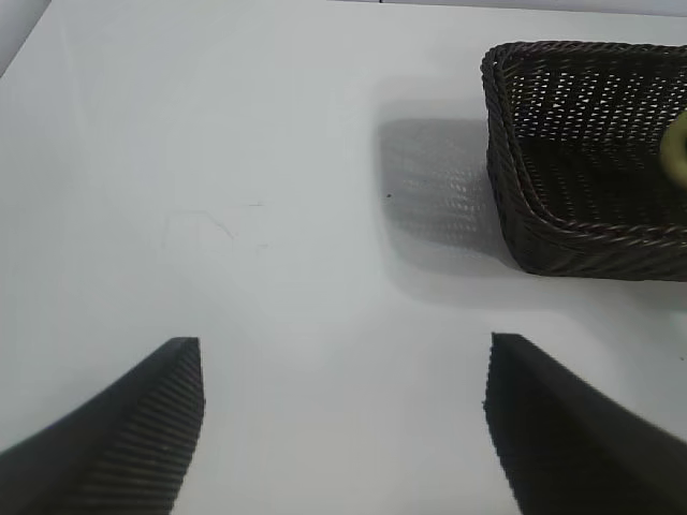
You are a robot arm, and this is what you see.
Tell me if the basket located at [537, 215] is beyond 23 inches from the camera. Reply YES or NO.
NO
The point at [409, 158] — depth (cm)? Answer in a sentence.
The camera sees the point at [409, 158] at a depth of 50.6 centimeters.
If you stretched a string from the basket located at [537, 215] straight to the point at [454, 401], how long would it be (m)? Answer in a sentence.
The direct distance between the basket located at [537, 215] and the point at [454, 401] works out to 0.132 meters.
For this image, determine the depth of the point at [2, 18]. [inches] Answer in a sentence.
The range from the camera to the point at [2, 18] is 23.5 inches.
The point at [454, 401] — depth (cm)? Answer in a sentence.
The point at [454, 401] has a depth from the camera of 36.4 centimeters.
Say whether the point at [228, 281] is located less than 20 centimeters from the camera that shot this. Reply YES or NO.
NO
